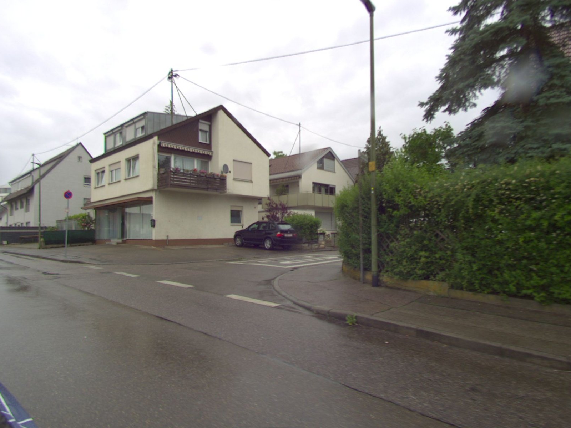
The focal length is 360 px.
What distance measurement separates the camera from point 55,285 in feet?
31.1

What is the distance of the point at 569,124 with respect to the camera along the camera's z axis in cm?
703

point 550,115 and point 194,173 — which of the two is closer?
point 550,115

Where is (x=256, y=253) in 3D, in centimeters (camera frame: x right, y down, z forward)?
(-167, 223, 2051)

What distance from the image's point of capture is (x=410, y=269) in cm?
723

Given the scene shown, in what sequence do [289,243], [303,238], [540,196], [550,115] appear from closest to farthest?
[540,196]
[550,115]
[289,243]
[303,238]

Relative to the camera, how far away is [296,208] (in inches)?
1263

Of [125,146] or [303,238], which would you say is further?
[125,146]

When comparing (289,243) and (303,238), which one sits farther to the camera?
(303,238)

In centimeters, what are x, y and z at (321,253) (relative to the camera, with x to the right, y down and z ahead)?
(223, 241, 2260)

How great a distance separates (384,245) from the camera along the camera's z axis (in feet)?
26.2

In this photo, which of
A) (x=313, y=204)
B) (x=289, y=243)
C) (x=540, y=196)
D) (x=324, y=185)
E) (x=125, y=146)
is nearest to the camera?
(x=540, y=196)

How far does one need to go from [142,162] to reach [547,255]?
71.7 ft

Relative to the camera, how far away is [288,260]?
56.4ft

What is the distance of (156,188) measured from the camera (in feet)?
70.7

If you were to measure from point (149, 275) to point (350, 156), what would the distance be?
7798mm

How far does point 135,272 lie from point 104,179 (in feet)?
60.8

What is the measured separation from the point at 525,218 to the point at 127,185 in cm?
2347

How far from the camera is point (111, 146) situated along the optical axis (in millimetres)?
27340

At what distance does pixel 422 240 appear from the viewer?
708 cm

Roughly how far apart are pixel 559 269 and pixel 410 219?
2604 millimetres

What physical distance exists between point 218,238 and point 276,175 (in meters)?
11.9

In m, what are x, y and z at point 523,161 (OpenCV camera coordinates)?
(4.60, -0.99, 6.97)
